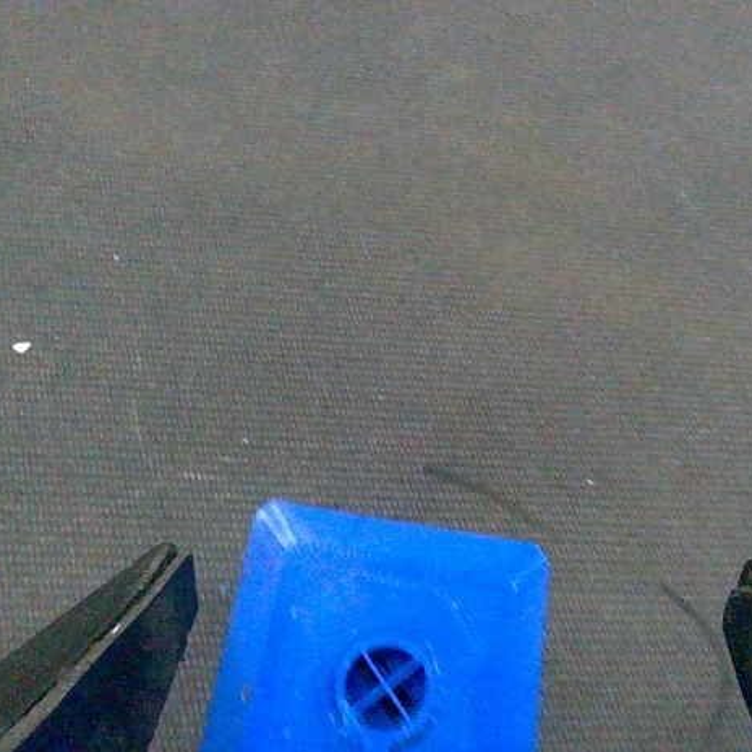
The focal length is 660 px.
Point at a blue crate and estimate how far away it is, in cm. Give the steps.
Pixel: (383, 655)
Endpoints: (227, 638), (542, 664)
Span in the image = √((542 - 227)² + (664 - 638)²) = 316 px
Actual span ≈ 4.3 cm
Distance = focal length × actual span / span in the image = 660 × 4.3 / 316 = 9.0 cm
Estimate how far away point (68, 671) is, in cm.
6.9
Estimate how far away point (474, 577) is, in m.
0.09
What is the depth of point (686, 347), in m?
0.19
